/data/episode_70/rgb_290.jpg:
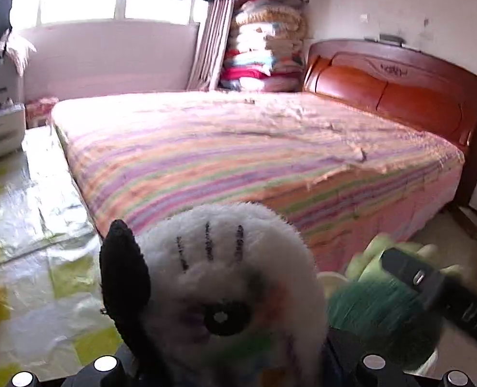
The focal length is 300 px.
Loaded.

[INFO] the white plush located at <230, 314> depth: 0.075 meters
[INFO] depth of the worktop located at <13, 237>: 0.324 meters
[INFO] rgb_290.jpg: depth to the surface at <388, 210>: 0.805 meters
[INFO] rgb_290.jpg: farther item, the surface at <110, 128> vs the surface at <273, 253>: The surface at <110, 128>
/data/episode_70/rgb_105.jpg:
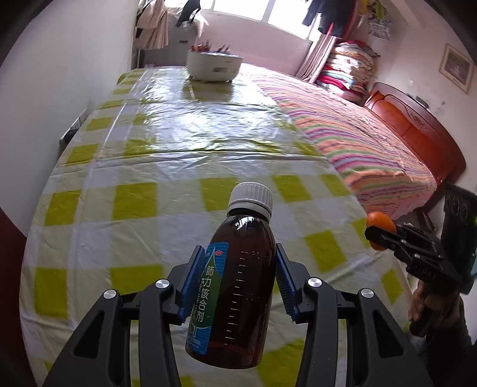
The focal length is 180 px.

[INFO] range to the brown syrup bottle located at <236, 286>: 0.079 meters
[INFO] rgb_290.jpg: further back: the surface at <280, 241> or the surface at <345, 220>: The surface at <345, 220>
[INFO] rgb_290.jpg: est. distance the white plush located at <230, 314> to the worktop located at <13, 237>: 0.400 meters
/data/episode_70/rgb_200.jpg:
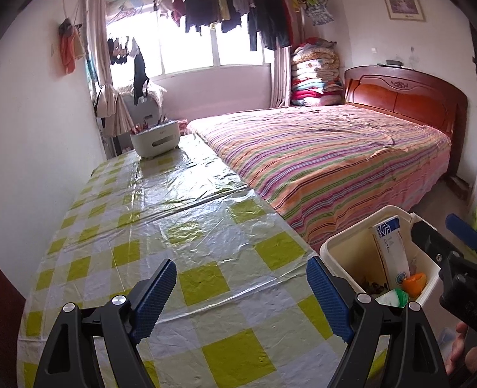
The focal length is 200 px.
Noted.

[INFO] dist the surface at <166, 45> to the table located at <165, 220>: 2.809 meters
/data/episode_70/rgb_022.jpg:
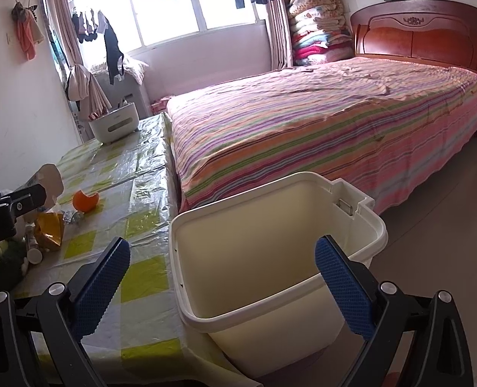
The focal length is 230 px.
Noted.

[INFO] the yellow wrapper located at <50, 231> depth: 0.290 meters
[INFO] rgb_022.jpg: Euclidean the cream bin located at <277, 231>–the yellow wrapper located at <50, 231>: 0.371 meters
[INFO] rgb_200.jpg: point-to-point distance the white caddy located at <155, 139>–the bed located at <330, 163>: 0.640 meters
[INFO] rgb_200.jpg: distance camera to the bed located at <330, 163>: 0.484 meters
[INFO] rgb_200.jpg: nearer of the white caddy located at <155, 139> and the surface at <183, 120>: The white caddy located at <155, 139>
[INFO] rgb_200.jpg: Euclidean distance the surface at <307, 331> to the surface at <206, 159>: 0.563 meters
